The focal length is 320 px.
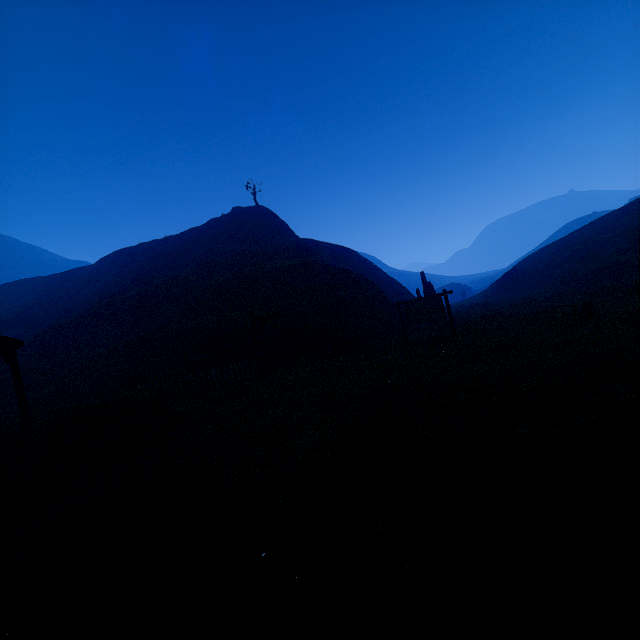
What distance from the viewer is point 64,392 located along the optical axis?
57.0 ft

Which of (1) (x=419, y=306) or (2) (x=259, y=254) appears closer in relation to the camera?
(1) (x=419, y=306)

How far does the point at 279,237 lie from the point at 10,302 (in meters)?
47.9

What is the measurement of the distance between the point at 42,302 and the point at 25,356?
25.8 m

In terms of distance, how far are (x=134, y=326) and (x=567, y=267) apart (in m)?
40.4

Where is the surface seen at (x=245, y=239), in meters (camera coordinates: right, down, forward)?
(-9.46, -10.22, 40.62)

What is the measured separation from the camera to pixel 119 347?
19.8m

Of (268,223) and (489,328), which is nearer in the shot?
(489,328)

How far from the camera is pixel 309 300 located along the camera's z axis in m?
20.2

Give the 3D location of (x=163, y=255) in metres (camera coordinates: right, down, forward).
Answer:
(-20.19, -8.32, 41.28)

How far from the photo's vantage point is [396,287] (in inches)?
1628

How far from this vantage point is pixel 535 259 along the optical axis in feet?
148

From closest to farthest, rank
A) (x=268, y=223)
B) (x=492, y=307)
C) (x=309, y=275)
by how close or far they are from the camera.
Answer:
(x=309, y=275) → (x=492, y=307) → (x=268, y=223)

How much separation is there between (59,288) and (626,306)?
6345 cm

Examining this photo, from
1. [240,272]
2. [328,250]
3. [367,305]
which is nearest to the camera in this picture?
[367,305]

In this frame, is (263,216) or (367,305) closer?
(367,305)

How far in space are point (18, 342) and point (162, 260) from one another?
32.7 metres

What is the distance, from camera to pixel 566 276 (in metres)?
28.8

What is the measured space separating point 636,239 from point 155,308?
3723 cm

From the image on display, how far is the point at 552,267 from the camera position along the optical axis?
35125mm

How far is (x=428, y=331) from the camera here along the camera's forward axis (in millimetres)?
19234

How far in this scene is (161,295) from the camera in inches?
1025

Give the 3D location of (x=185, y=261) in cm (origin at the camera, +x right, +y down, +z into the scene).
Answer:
(-1626, -707, 3869)
